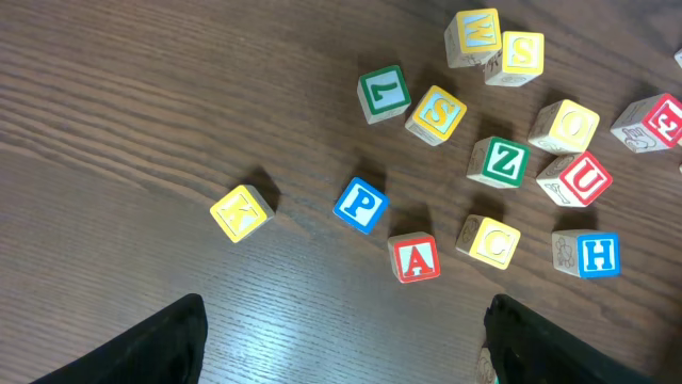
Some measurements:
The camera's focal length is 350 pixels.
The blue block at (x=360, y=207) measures 30 millimetres across.
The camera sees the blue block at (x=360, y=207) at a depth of 242 millimetres.
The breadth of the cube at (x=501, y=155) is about 38 millimetres.
